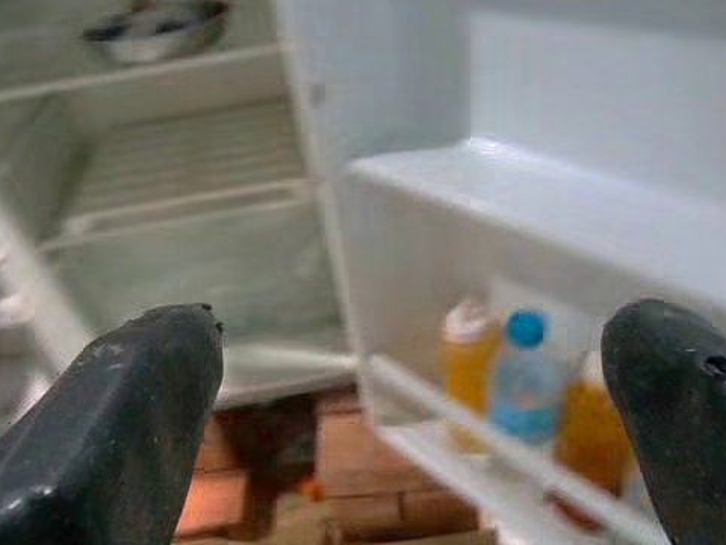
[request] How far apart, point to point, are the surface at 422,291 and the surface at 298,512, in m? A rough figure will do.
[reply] approx. 0.49 m
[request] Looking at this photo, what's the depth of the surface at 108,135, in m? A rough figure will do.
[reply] approx. 0.88 m
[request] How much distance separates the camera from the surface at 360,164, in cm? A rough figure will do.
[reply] approx. 48 cm
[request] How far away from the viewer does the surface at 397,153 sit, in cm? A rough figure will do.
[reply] approx. 48 cm
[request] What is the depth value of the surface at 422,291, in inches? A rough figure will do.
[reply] approx. 22 in
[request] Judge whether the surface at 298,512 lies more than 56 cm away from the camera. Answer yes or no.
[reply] yes
